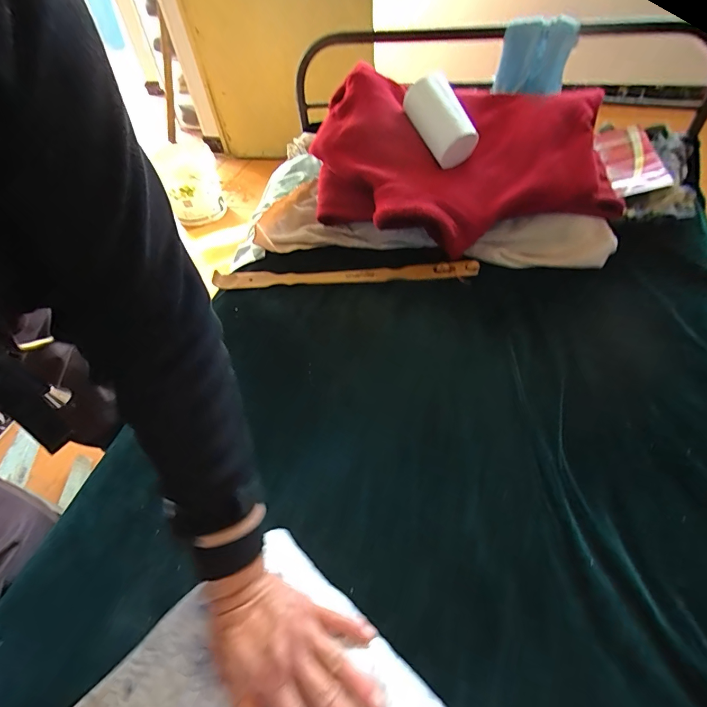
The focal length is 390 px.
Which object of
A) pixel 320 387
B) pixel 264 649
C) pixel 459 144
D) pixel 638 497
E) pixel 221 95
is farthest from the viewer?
pixel 221 95

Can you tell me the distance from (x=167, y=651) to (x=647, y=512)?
0.496 meters

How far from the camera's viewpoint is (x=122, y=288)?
0.235m

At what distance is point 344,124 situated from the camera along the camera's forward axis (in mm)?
764

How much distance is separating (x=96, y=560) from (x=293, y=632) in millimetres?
279

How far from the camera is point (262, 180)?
207.8 cm

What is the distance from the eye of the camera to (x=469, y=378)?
57.4cm

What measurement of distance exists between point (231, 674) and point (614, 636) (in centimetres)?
34.5

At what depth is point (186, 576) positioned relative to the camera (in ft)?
1.392

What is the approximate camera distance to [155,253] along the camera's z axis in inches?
9.44

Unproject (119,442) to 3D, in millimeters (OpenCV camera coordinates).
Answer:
(-314, 120, 523)

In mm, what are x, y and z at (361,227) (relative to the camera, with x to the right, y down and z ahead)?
(15, -244, 753)

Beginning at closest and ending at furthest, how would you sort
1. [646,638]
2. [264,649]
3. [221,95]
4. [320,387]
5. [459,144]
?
[264,649]
[646,638]
[320,387]
[459,144]
[221,95]

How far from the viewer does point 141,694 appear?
0.317 metres

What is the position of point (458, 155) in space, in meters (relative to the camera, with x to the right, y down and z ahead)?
(0.198, -0.375, 0.738)

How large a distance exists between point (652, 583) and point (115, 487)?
611 millimetres

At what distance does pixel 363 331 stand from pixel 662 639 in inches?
19.47

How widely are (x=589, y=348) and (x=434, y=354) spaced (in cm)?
22.0

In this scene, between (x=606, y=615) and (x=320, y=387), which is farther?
(x=320, y=387)

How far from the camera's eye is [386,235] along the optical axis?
2.454 ft

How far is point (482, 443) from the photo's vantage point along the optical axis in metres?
0.519

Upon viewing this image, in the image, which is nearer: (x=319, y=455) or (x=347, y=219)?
(x=319, y=455)

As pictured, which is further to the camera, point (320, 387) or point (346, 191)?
point (346, 191)
